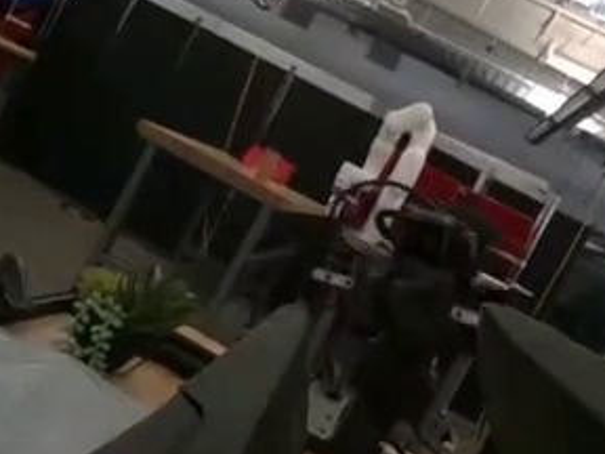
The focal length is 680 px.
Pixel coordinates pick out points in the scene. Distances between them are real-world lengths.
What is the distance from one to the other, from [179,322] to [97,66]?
462.1 centimetres

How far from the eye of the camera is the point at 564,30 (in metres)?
4.529

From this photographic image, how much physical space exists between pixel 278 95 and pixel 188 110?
659 mm

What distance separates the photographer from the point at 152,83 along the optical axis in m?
4.913

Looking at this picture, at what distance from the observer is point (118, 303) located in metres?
0.684

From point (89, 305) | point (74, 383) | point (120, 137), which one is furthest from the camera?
point (120, 137)

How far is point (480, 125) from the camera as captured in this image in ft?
16.921

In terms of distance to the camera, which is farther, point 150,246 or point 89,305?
point 150,246

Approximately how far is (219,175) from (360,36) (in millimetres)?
2634

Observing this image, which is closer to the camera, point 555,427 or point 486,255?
point 555,427

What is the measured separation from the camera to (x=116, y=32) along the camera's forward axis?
4.945 m

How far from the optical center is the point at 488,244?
2.150 ft

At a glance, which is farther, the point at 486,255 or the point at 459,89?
the point at 459,89

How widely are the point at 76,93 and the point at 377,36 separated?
2268 millimetres

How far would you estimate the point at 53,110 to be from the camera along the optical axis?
16.358 ft

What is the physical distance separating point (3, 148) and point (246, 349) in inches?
214.79

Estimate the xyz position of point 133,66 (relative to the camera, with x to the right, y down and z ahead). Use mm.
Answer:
(-1204, -1154, 4927)

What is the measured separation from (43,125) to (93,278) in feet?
15.254

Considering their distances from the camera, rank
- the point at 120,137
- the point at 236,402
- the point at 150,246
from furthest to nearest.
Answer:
the point at 120,137, the point at 150,246, the point at 236,402

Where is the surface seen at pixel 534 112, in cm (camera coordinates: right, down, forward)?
(176.7, -87.1, 506.4)

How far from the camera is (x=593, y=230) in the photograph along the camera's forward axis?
5.109 meters

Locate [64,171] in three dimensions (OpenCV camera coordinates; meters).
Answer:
(-1.705, -0.403, 4.975)

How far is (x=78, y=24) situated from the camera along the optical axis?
16.302 ft
